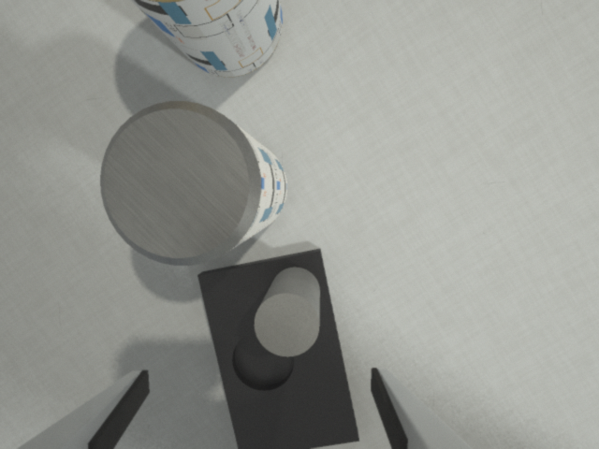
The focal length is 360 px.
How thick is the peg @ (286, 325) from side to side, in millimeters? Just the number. 34
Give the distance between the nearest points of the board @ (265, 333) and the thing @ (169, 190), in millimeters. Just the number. 21
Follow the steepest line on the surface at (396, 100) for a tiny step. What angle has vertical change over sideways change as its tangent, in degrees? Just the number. 0
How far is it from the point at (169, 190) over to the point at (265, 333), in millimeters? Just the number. 92
